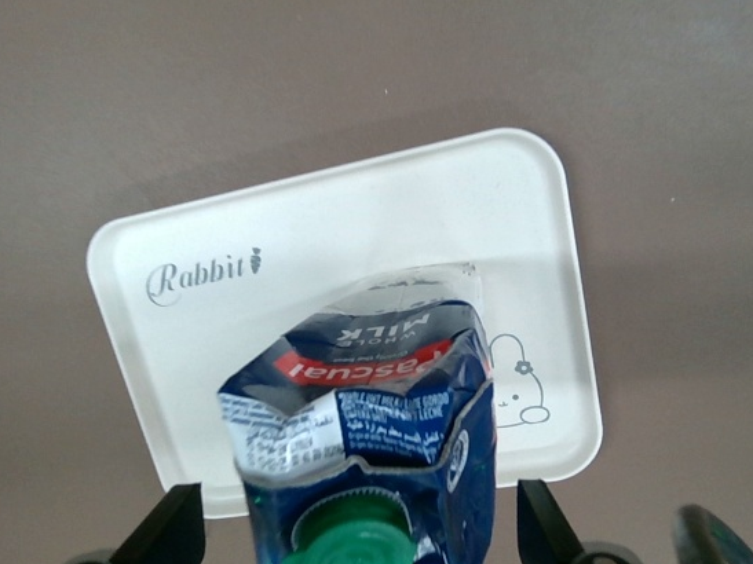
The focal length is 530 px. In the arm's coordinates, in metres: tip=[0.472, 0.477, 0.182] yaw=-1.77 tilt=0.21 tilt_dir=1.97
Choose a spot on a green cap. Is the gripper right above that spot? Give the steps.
Green cap: pixel (354, 556)
Spot straight below the gripper: (360, 490)
Gap right in the image ≈ 0.006 m
Gap up in the image ≈ 0.001 m
Image right, in the arm's axes = (cos(yaw), sin(yaw)) = (cos(-1.77), sin(-1.77)) = (-0.198, -0.980)
Image up, in the arm's axes = (-sin(yaw), cos(yaw)) = (0.980, -0.198)
Move = gap right × image right + gap up × image up = 0.006 × (-0.198, -0.980) + 0.001 × (0.980, -0.198) = (0.000, -0.006) m
Goal = tip + move = (0.472, 0.477) + (0.000, -0.006) = (0.472, 0.471) m
Length of the move = √(0.000² + (-0.006)²) = 0.006 m
Lined up (within 0.02 m)? 0.006 < 0.02, so yes
